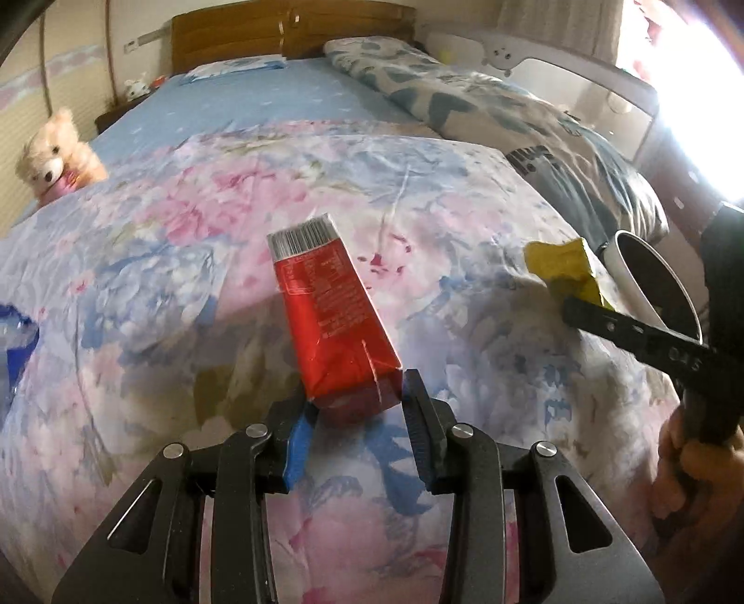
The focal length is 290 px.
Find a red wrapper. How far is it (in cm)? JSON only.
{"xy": [349, 365], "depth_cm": 9.0}
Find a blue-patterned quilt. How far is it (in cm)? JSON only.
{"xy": [569, 164], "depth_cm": 38.8}
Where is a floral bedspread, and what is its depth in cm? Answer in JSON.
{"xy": [145, 282], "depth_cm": 16.0}
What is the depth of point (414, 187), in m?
0.250
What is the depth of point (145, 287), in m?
0.158
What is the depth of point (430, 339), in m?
0.153
